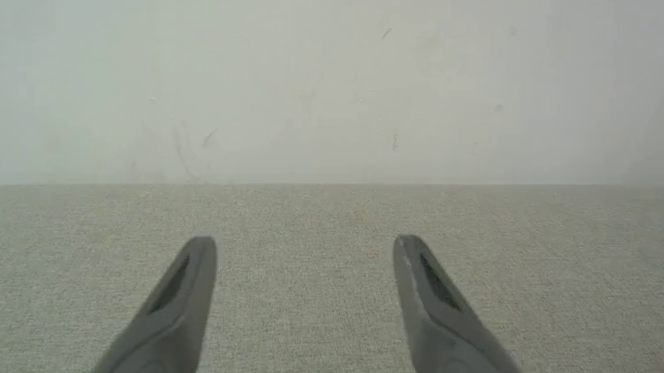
How far back from the lens is the spot at <6, 117>?
Estimated at 20.1 in.

Of the two, the spot at <619, 160> and the spot at <95, 82>, which one is farther back?
The spot at <619, 160> lies farther out.

Can you tell how far the spot at <460, 167> is from the camera?
Maybe 24.1 in.

Out of the spot at <281, 6> and the spot at <409, 157>, which is closer in?
The closer one is the spot at <281, 6>.

Could you estimate how far the spot at <515, 141> is from the camera?
Estimated at 23.7 in.

Distance from the spot at <95, 82> to the spot at <281, 6>?
Estimated: 8.8 in.

I want to know how far the spot at <619, 160> is from the spot at <409, 157>.
approx 11.8 in

